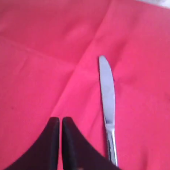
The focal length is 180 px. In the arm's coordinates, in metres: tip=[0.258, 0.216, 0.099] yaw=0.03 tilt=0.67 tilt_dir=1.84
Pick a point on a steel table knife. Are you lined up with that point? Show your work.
Steel table knife: at (107, 94)
Going straight down, the gripper lands at: (73, 131)
Error right in the picture ≈ 0.045 m
Error up in the picture ≈ 0.048 m
Picture right, in the arm's axes = (cos(yaw), sin(yaw)) = (cos(0.03), sin(0.03)) = (1.000, 0.030)
Picture up, in the arm's axes = (-sin(yaw), cos(yaw)) = (-0.030, 1.000)
Move = error right × picture right + error up × picture up = 0.045 × (1.000, 0.030) + 0.048 × (-0.030, 1.000) = (0.044, 0.049) m
New position = tip + move = (0.258, 0.216) + (0.044, 0.049) = (0.302, 0.265) m
Distance to move = √(0.044² + 0.049²) = 0.066 m
Lined up (within 0.02 m)? 0.066 ≥ 0.02, so no
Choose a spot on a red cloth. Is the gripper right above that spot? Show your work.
Red cloth: at (17, 65)
Going straight down, the gripper lands at: (73, 131)
Error right in the picture ≈ -0.085 m
Error up in the picture ≈ 0.095 m
Picture right, in the arm's axes = (cos(yaw), sin(yaw)) = (cos(0.03), sin(0.03)) = (1.000, 0.030)
Picture up, in the arm's axes = (-sin(yaw), cos(yaw)) = (-0.030, 1.000)
Move = error right × picture right + error up × picture up = -0.085 × (1.000, 0.030) + 0.095 × (-0.030, 1.000) = (-0.088, 0.092) m
New position = tip + move = (0.258, 0.216) + (-0.088, 0.092) = (0.170, 0.308) m
Distance to move = √((-0.088)² + 0.092²) = 0.127 m
Lined up (within 0.02 m)? 0.127 ≥ 0.02, so no
